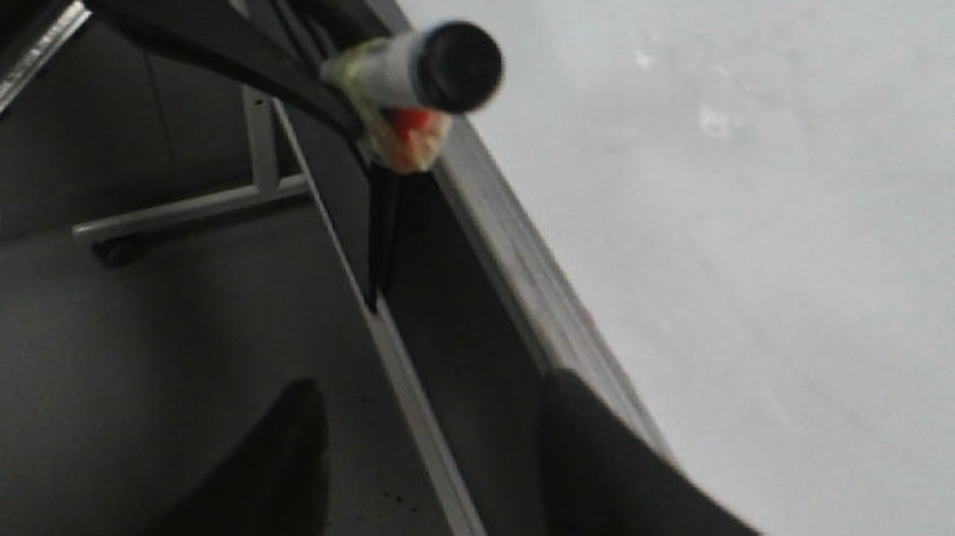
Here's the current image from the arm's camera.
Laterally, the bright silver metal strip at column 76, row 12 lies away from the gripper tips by 8.9 cm left.
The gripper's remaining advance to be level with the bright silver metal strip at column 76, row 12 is 10.9 cm.
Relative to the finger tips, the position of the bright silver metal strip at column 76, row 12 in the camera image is higher.
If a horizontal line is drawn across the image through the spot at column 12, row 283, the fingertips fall below it.
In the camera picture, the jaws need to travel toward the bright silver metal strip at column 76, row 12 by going up.
